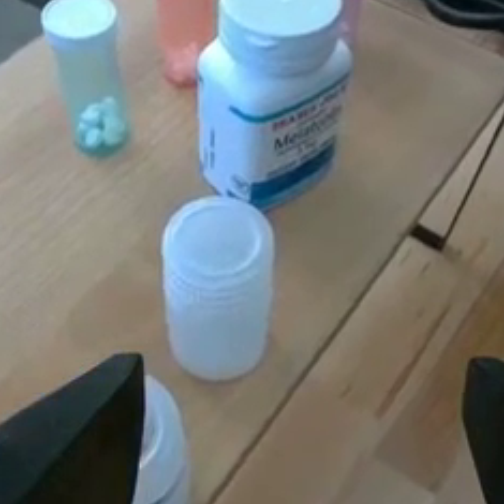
<question>To slide the pale green vial seen at (84,67) horizontally in the image until it touches the white cap seen at (217,236), which way does the pale green vial seen at (84,67) move, left or right?</question>
<answer>right</answer>
<question>Suppose the white cap seen at (217,236) gets carried past the pale green vial seen at (84,67) to its far side. Would it go left or right across the image?</question>
<answer>left</answer>
